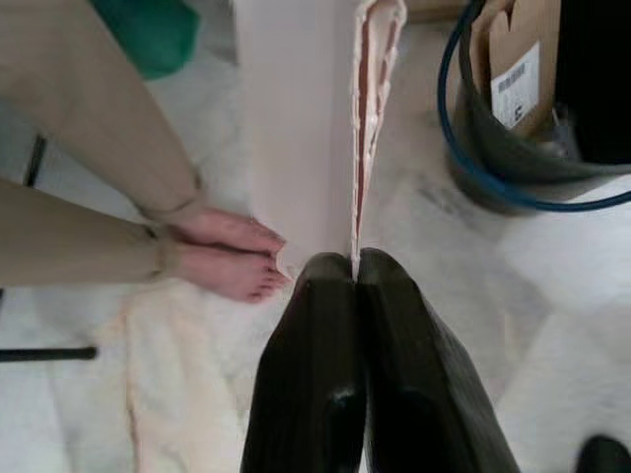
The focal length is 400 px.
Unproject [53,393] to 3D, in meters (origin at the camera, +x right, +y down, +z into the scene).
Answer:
(-0.499, 0.299, 0.757)

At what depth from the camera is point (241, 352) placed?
2.323 ft

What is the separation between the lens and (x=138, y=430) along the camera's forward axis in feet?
2.335

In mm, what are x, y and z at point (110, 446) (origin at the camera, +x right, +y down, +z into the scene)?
(-369, 378, 714)

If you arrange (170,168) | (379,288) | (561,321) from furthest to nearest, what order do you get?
1. (561,321)
2. (170,168)
3. (379,288)

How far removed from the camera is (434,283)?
684 millimetres

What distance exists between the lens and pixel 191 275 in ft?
2.252

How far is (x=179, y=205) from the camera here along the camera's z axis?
598 mm

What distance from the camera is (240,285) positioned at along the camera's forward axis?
0.699 metres

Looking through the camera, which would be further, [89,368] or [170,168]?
[89,368]

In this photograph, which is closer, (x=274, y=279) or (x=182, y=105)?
(x=274, y=279)

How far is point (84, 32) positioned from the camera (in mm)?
338

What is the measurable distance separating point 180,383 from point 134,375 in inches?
3.72

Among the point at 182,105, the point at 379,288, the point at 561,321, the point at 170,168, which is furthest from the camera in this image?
the point at 182,105

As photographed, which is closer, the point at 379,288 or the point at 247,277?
the point at 379,288

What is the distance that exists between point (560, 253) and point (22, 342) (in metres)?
1.022

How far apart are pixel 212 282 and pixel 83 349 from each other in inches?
12.05

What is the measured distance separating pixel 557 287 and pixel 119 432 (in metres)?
0.802

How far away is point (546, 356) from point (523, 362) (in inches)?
1.53

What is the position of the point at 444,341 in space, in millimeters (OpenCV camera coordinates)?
(20, 17, 63)

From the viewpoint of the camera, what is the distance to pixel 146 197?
1.786ft

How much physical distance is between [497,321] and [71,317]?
2.614ft

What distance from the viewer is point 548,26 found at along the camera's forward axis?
1.749 feet
